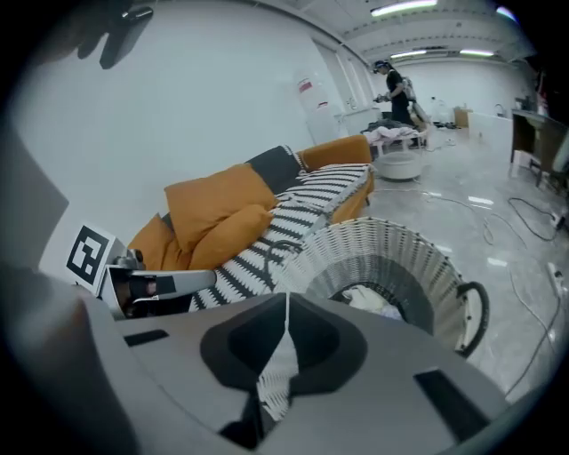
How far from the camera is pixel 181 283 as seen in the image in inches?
4.15

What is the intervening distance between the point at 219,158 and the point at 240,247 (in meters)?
0.653

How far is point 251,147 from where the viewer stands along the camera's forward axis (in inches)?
34.25

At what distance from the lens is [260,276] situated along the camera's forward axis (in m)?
0.355

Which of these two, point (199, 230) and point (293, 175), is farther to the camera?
point (293, 175)

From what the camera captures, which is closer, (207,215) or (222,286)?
(222,286)

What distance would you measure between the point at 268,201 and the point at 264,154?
508 millimetres

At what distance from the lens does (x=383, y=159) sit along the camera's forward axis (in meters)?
1.132

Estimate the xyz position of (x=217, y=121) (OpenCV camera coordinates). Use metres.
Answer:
(-0.451, -0.700, 0.687)

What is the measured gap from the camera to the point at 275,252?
40.5 cm

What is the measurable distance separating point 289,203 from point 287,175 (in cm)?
45.2

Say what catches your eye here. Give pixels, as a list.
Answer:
- basket (400, 259)

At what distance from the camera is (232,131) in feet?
2.508

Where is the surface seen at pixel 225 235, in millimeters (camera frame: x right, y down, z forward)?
(-209, 28, 438)

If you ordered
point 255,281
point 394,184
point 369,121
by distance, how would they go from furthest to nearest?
point 369,121 → point 394,184 → point 255,281

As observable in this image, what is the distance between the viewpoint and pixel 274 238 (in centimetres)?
45.9

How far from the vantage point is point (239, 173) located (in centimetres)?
63.4

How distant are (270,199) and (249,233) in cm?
27.5
